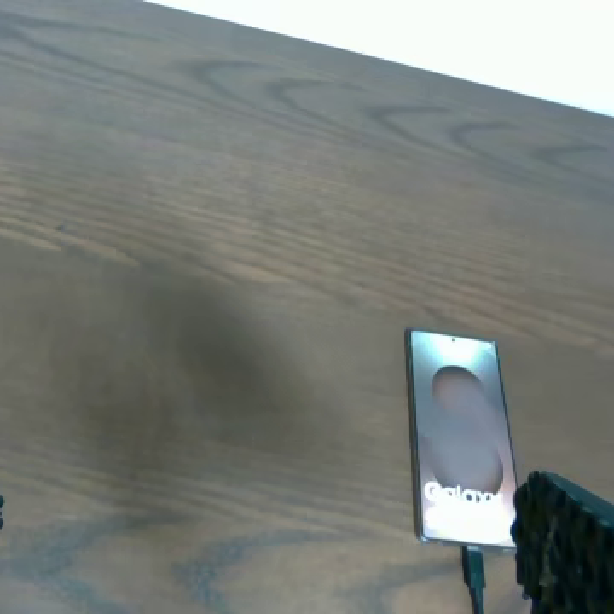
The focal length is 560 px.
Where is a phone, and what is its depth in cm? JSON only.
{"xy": [463, 452], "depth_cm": 40.3}
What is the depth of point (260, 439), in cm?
38.4
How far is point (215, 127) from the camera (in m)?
0.53
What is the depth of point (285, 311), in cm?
44.0
